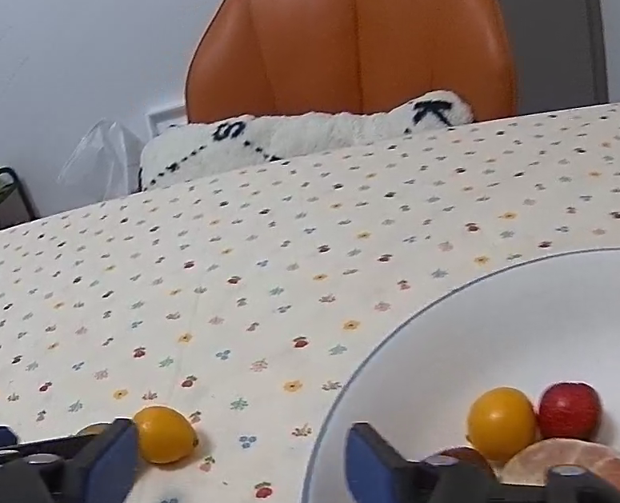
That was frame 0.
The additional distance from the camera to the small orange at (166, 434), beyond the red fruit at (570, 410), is forty-seven millimetres.
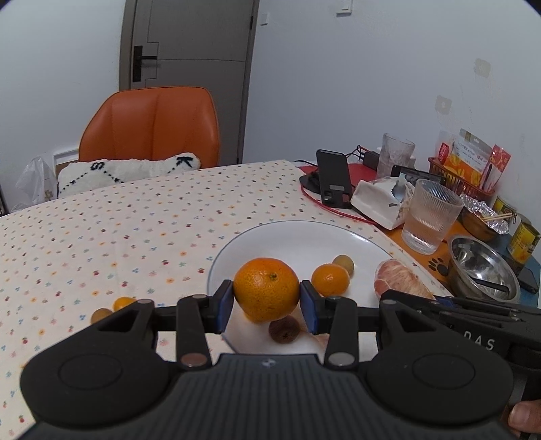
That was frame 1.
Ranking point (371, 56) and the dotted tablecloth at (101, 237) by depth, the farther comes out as point (371, 56).
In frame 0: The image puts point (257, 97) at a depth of eight hundred thirty-one millimetres.
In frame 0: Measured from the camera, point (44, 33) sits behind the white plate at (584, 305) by one thousand three hundred eighty-three millimetres.
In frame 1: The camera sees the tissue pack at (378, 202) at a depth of three hundred seventy-nine millimetres.
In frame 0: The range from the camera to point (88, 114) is one thousand seven hundred thirty-five millimetres.
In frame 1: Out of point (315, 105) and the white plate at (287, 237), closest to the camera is the white plate at (287, 237).
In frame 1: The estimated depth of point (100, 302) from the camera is two hundred ten millimetres.
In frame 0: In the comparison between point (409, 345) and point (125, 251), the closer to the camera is point (409, 345).
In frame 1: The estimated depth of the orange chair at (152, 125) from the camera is six hundred ninety-three millimetres.
